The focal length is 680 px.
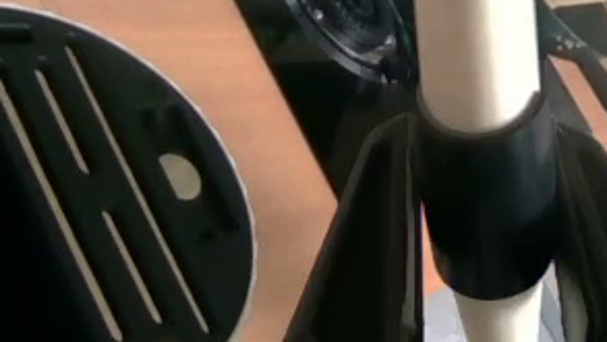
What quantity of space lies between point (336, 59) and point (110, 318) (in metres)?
0.539

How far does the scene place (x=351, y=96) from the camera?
0.704 meters

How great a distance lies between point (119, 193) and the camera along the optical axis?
0.230 m

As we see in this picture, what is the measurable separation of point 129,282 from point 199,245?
30mm

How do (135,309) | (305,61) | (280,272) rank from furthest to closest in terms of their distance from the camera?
(305,61) → (280,272) → (135,309)

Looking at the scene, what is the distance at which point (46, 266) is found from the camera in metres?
0.205

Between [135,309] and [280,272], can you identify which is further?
[280,272]

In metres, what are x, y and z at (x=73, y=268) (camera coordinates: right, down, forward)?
(-0.066, 0.029, 0.209)

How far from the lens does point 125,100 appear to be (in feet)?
0.811

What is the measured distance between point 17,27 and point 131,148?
5.0 cm

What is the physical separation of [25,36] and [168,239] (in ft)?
0.256

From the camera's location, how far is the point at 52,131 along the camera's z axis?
0.223 meters

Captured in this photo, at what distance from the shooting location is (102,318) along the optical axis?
0.209 meters

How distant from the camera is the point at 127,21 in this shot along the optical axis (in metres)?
0.545

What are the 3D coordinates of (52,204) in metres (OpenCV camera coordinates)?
(-0.073, 0.010, 0.213)

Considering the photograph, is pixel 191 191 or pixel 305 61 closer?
pixel 191 191

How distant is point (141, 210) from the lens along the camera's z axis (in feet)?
0.765

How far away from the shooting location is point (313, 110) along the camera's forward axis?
64.7cm

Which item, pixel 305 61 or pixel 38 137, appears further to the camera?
pixel 305 61

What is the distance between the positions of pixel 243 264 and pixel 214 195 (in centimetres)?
2.8

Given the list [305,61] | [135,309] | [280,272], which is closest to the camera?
[135,309]

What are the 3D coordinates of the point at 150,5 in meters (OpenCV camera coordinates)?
(-0.121, -0.135, 0.571)

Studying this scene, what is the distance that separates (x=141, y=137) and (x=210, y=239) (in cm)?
4.2
